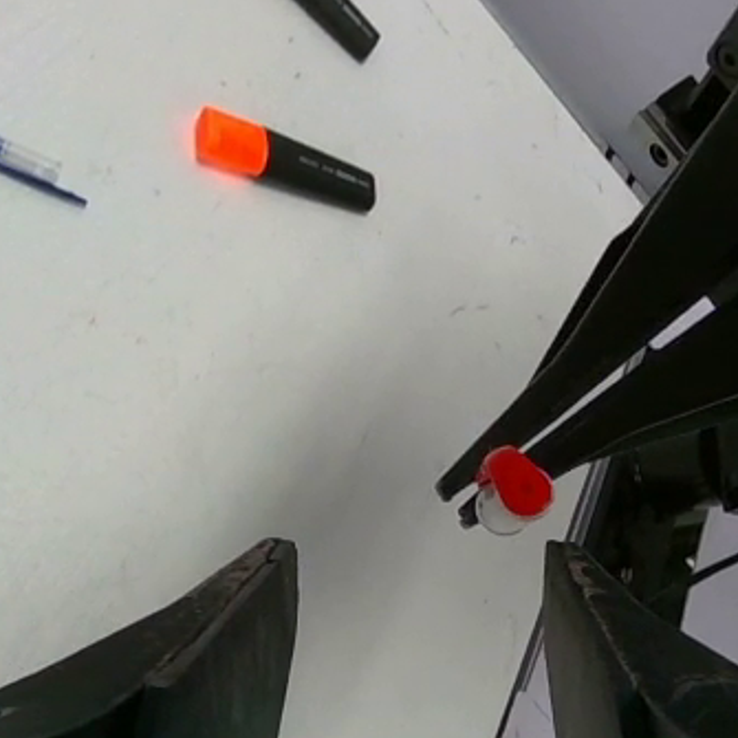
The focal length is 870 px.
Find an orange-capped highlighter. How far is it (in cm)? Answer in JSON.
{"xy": [232, 144], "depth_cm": 43.2}
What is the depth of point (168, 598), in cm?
37.7
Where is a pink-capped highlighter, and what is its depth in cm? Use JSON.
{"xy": [329, 1], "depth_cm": 49.8}
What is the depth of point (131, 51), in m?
0.420
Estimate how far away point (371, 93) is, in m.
0.524
